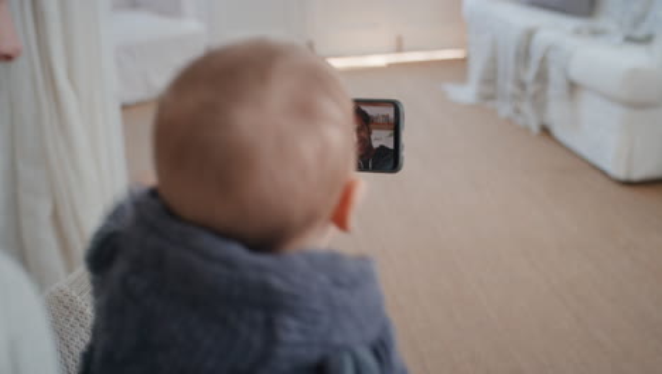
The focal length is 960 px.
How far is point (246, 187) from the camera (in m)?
0.709
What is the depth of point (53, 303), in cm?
99.6
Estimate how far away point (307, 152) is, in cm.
71.8
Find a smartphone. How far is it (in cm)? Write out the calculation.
Location: (379, 135)
Endpoints: (376, 99), (381, 172)
Size in the image = √((381 - 376)² + (172 - 99)²) = 73 px
Actual size ≈ 7.5 cm
Distance from the camera = focal length × actual size / size in the image = 960 × 7.5 / 73 = 98.6 cm
